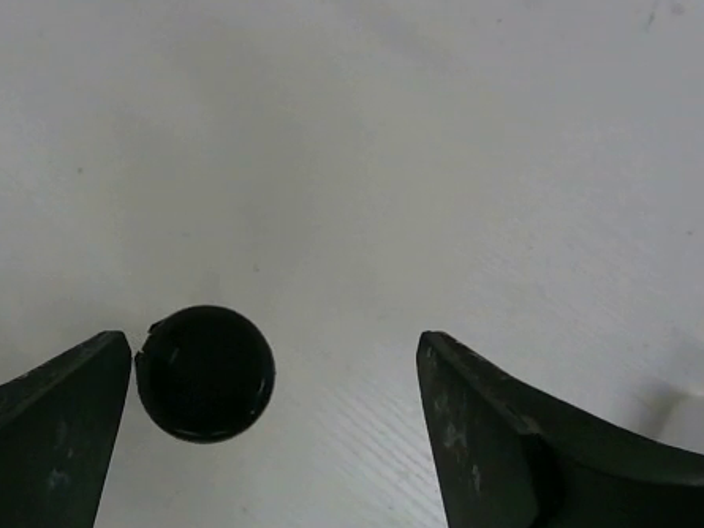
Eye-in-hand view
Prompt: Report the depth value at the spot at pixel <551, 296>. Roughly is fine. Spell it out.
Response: Three hundred twenty-eight millimetres.

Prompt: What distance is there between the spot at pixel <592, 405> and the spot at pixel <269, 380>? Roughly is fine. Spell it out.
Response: Two hundred one millimetres.

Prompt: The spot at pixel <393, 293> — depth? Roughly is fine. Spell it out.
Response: Three hundred nine millimetres.

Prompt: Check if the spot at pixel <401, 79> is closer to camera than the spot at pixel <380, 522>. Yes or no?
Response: No.

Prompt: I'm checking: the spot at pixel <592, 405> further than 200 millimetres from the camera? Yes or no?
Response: Yes.

